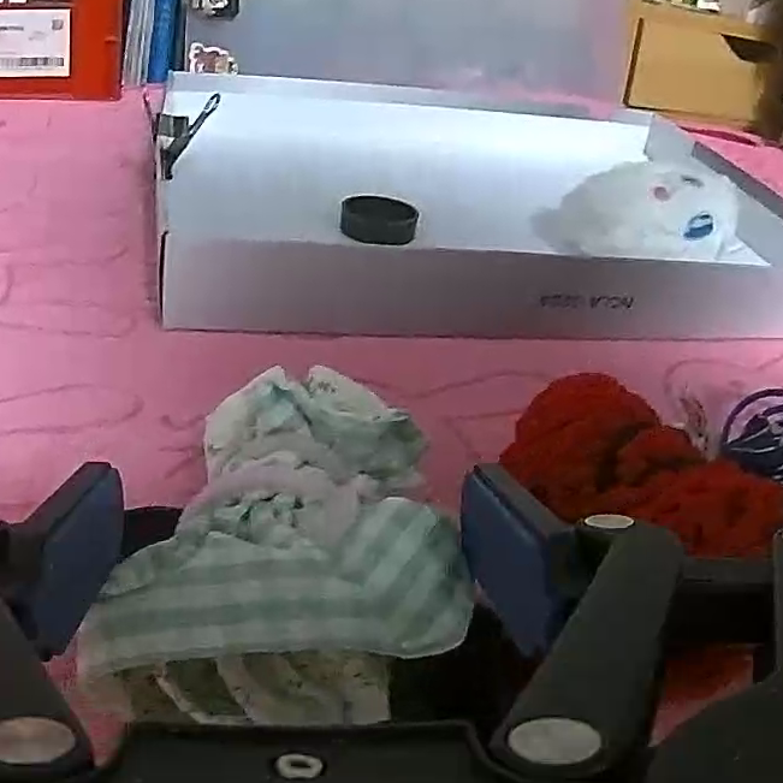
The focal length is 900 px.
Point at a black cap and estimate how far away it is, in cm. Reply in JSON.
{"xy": [377, 219], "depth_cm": 37.8}
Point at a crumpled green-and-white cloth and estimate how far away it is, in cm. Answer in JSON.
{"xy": [302, 529], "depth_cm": 14.4}
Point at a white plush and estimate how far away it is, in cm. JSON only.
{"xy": [645, 217], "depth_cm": 35.5}
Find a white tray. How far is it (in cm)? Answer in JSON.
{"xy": [494, 303], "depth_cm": 30.2}
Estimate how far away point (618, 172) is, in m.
0.373
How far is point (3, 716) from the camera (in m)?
0.062
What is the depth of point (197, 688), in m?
0.133
